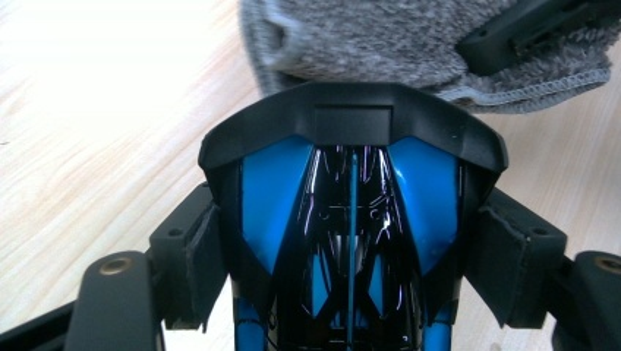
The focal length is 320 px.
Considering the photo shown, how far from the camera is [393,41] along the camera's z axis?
0.401 feet

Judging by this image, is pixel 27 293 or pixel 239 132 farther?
pixel 27 293

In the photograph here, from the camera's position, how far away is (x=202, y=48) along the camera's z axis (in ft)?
0.829

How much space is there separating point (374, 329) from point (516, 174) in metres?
0.194

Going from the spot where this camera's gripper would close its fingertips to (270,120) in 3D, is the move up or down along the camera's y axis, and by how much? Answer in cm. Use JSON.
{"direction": "up", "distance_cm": 1.9}

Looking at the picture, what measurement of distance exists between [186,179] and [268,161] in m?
0.149

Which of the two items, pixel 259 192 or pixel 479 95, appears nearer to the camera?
pixel 259 192

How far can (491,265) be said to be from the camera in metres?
0.069

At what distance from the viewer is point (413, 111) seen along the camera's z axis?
0.066 metres

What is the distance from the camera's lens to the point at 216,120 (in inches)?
8.85

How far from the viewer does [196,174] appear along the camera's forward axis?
0.678 feet

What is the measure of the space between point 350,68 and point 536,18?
7.1cm

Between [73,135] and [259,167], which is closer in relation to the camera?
[259,167]

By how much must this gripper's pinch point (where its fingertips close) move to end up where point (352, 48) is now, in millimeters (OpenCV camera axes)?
(6, -55, 6)

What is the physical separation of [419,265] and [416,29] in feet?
0.306

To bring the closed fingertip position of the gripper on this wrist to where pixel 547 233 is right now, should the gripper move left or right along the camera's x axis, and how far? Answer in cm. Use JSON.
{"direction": "right", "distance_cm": 3.5}

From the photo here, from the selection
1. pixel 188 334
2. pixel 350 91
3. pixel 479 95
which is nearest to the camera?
pixel 350 91

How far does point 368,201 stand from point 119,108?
0.723 ft

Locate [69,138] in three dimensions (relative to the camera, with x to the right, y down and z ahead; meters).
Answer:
(-0.164, -0.026, 0.214)

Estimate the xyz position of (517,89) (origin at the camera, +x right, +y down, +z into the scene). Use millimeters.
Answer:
(87, -36, 132)

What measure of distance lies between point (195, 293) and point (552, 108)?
0.287 metres

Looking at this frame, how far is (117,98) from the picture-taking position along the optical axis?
0.751ft

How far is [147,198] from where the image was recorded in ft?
0.651

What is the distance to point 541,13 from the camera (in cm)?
11.5

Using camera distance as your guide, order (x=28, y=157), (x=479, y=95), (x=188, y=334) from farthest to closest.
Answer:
(x=28, y=157)
(x=188, y=334)
(x=479, y=95)

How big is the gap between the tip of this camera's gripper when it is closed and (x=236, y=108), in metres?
0.144

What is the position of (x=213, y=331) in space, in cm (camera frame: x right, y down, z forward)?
(-5.2, 8.3, 16.9)
